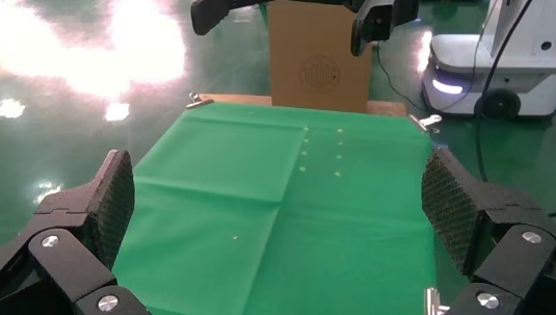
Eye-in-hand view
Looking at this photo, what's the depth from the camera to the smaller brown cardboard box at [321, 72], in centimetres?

210.6

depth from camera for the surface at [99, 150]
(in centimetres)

279.2

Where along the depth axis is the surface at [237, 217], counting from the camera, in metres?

0.855

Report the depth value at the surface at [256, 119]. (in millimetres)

1144

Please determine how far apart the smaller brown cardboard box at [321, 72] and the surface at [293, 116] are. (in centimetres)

99.8

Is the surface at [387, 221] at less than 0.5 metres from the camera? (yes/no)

No.

